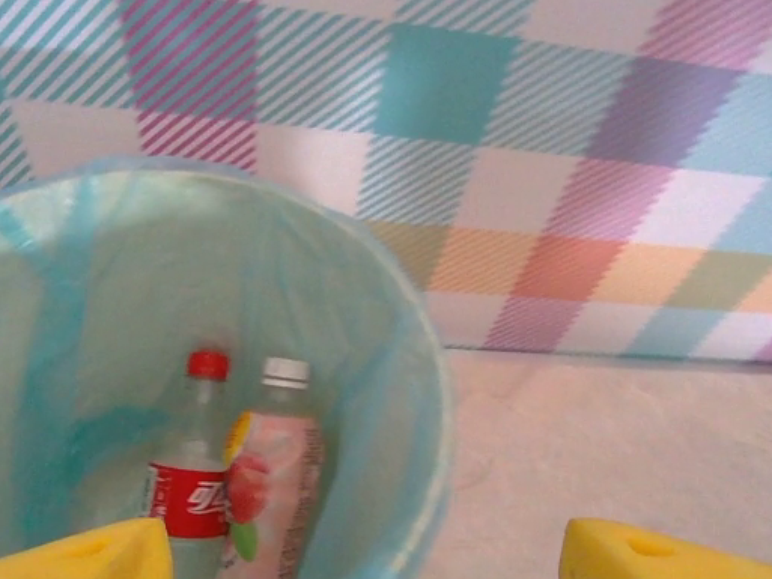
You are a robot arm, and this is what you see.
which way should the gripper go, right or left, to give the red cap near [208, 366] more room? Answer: Right.
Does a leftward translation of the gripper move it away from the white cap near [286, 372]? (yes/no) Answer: No.
